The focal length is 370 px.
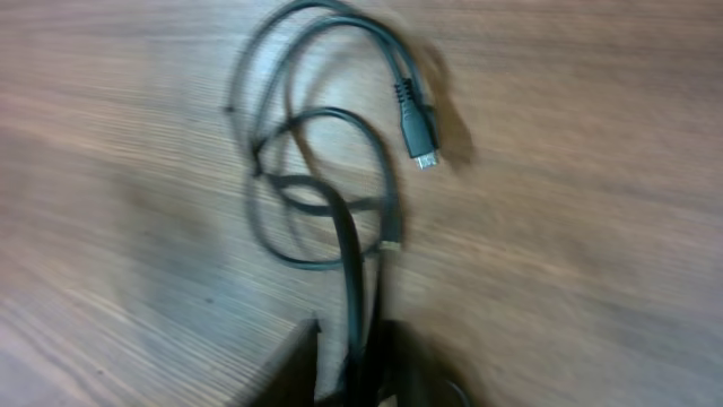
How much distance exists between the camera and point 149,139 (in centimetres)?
29.1

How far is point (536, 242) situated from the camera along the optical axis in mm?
188

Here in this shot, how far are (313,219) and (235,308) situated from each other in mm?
101

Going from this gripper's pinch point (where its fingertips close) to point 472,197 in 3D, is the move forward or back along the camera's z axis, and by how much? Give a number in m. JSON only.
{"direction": "forward", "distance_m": 0.103}

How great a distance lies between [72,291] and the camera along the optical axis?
363mm

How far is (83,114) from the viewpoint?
1.052 ft

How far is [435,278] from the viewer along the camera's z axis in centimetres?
21.1

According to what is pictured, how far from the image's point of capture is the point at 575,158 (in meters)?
0.176

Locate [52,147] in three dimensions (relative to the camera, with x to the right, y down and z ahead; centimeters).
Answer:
(-29.1, -5.3, 34.5)

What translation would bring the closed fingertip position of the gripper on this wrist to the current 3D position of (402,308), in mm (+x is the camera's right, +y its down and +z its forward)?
(27, 29, 127)

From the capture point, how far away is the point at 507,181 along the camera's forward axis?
0.622 feet

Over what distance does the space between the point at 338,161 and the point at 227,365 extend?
0.190 meters

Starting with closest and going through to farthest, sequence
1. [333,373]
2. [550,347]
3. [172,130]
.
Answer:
[550,347]
[333,373]
[172,130]

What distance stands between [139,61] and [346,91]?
0.183m

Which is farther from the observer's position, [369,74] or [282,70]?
[282,70]

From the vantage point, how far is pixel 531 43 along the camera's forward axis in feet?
0.581

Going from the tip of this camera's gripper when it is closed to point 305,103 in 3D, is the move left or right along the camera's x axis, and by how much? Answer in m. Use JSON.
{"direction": "left", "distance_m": 0.033}

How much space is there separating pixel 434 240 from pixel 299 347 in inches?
5.73

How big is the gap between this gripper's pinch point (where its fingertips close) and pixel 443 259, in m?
0.124

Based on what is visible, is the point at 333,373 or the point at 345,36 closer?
the point at 345,36

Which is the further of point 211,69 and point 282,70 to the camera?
point 211,69

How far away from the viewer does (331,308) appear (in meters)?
0.243

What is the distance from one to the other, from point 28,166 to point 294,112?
0.319 m

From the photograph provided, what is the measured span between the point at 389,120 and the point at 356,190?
0.046 metres

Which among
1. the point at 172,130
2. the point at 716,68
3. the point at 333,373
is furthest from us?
the point at 172,130

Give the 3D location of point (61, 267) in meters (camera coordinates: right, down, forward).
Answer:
(-0.298, 0.065, 0.365)

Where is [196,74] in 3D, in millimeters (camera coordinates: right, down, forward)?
(-117, -93, 263)
